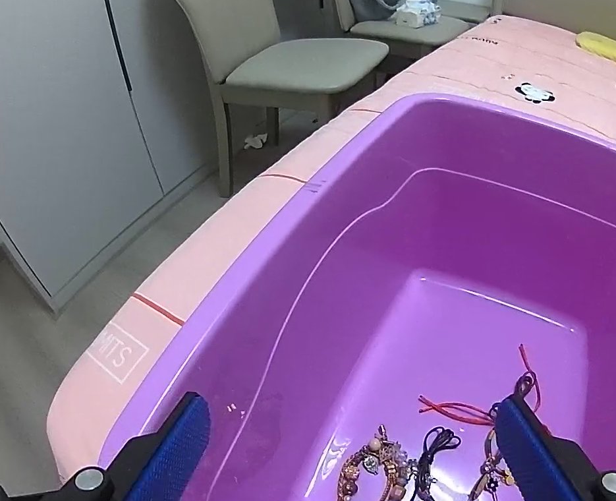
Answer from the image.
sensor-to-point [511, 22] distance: 1.29 m
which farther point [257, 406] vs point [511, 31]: Point [511, 31]
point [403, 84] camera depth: 0.79 m
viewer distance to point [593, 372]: 0.28 m
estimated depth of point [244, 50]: 1.10 m
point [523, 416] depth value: 0.09 m
